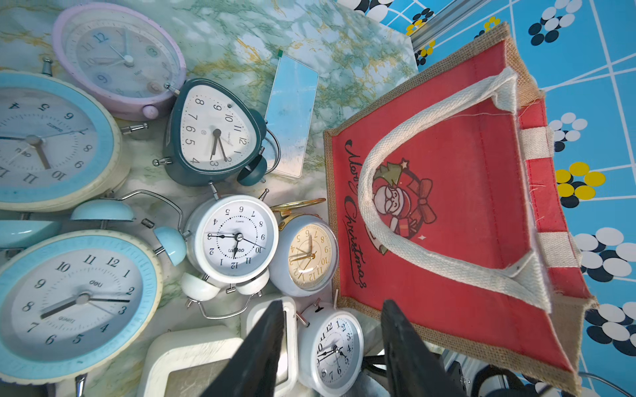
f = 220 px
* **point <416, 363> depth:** 6cm
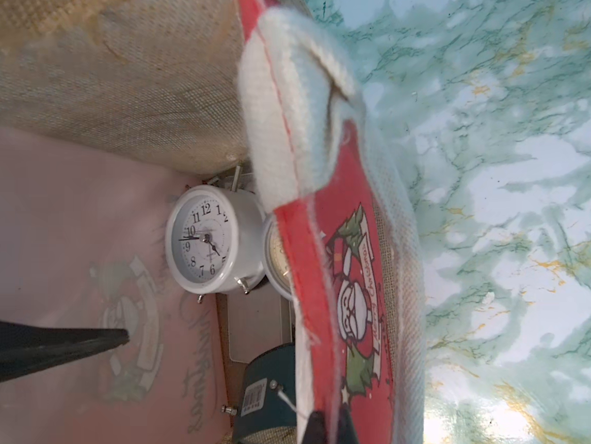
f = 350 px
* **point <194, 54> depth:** 14cm
